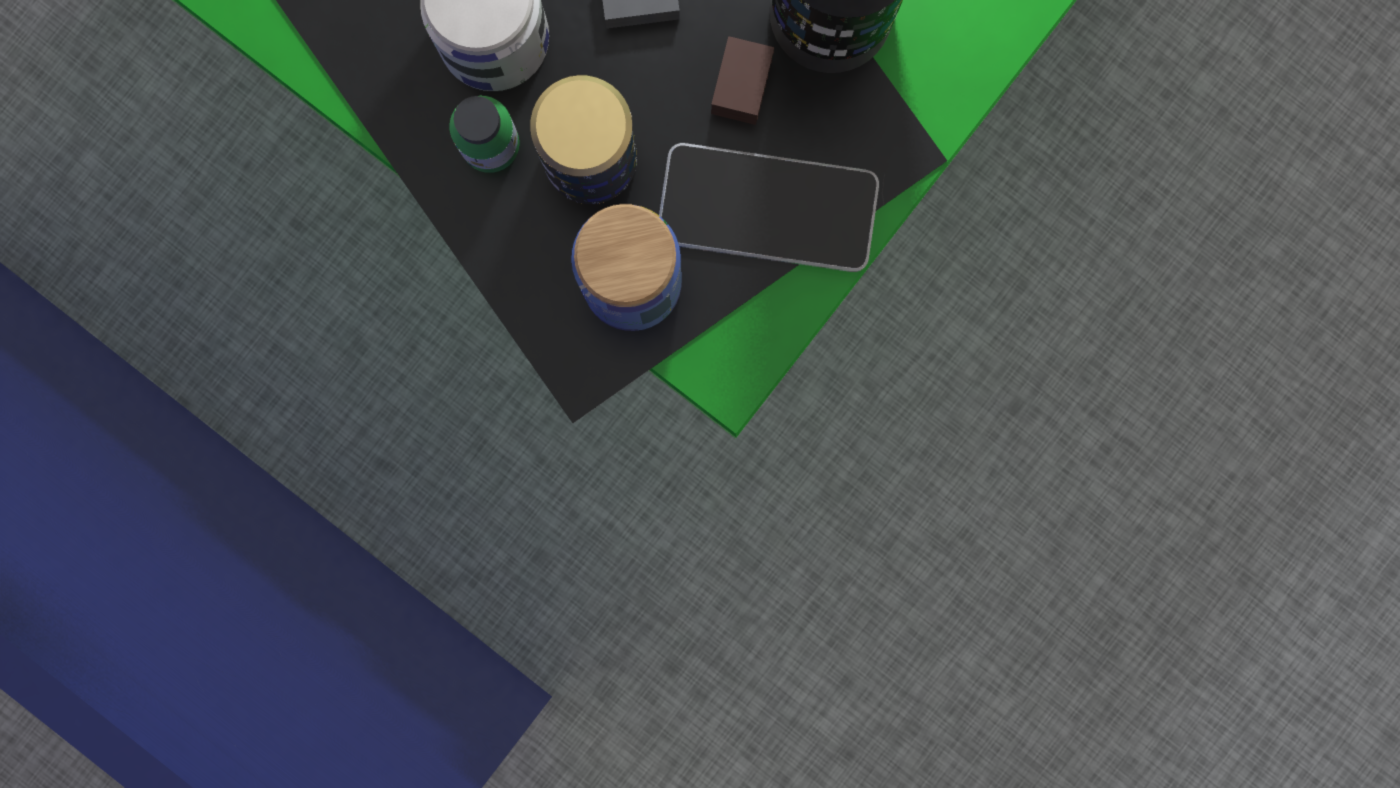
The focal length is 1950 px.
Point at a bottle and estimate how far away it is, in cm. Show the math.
Pixel: (484, 133)
Edges: (457, 147), (511, 120)
Apparent size = √((511 − 457)² + (147 − 120)²) = 60 px
Physical size ≈ 4.0 cm
Depth = focal length × physical size ÷ apparent size = 1950 × 4.0 ÷ 60 = 130.0 cm
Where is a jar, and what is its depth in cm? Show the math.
Pixel: (628, 266)
Edges: (581, 290), (677, 243)
Apparent size = √((677 − 581)² + (290 − 243)²) = 107 px
Physical size ≈ 6.7 cm
Depth = focal length × physical size ÷ apparent size = 1950 × 6.7 ÷ 107 = 122.1 cm
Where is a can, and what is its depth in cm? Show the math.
Pixel: (585, 139)
Edges: (538, 155), (632, 124)
Apparent size = √((632 − 538)² + (155 − 124)²) = 99 px
Physical size ≈ 6.4 cm
Depth = focal length × physical size ÷ apparent size = 1950 × 6.4 ÷ 99 = 126.1 cm
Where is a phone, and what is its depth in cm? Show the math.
Pixel: (769, 207)
Edges: (662, 192), (873, 222)
Apparent size = √((873 − 662)² + (222 − 192)²) = 213 px
Physical size ≈ 15.0 cm
Depth = focal length × physical size ÷ apparent size = 1950 × 15.0 ÷ 213 = 137.3 cm
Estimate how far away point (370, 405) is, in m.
2.130
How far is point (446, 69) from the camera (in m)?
1.383
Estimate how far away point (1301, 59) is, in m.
2.158
